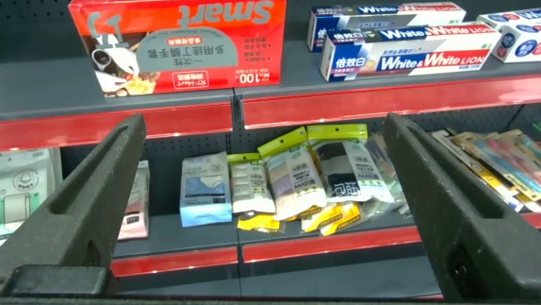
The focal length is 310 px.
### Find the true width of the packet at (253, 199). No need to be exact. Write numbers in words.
nine centimetres

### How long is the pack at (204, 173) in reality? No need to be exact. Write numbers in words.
eighteen centimetres

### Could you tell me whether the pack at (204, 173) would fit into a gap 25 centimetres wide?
yes

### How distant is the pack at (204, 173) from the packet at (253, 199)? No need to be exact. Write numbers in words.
fourteen centimetres

